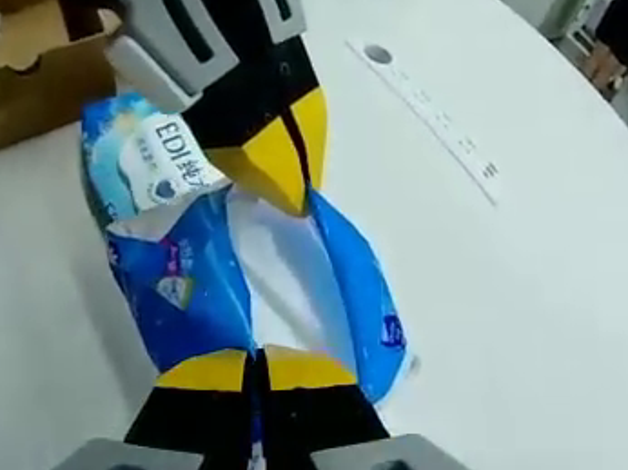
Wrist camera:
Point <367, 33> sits 49.0 cm from the camera.
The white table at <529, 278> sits 35.4 cm from the camera.
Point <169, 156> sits 27.0 cm from the camera.
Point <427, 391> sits 27.7 cm from the camera.
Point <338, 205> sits 33.4 cm from the camera.
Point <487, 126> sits 45.4 cm from the camera.
